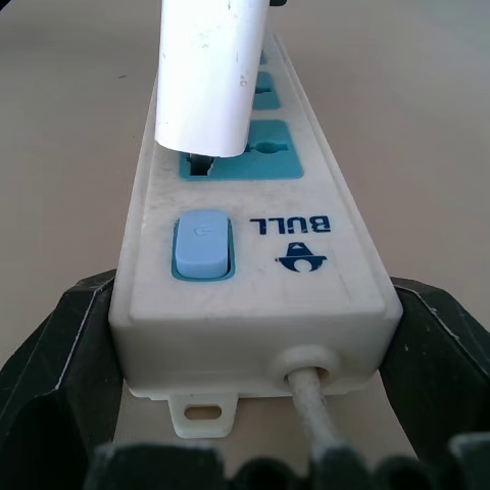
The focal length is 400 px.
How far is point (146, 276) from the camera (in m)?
0.079
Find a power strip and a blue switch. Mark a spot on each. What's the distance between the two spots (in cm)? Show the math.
Power strip: pixel (303, 296), depth ≈ 7.5 cm
Blue switch: pixel (201, 255), depth ≈ 7.8 cm
Offset across the image ≈ 2.1 cm
Depth offset = 7.8 - 7.5 = 0.3 cm
Total distance = √(offset across the image² + depth offset²) = √(2.1² + 0.3²) = 2.1 cm
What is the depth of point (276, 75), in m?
0.151
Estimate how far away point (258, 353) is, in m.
0.078
